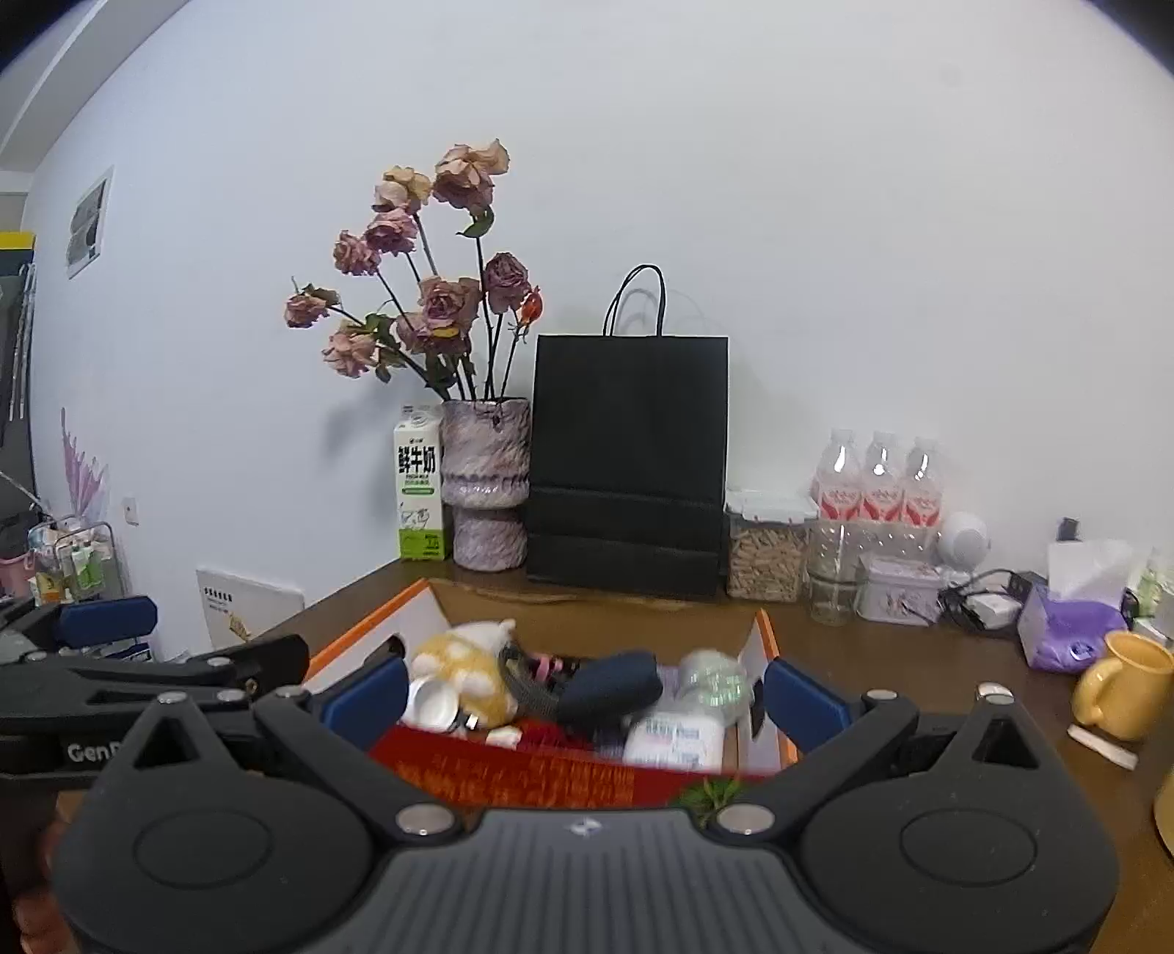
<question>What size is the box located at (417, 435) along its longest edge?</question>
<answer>around 9.1 in</answer>
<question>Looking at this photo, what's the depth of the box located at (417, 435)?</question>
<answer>Estimated at 30.3 in.</answer>
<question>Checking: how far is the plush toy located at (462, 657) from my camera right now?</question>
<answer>Roughly 16.4 in from the viewpoint.</answer>
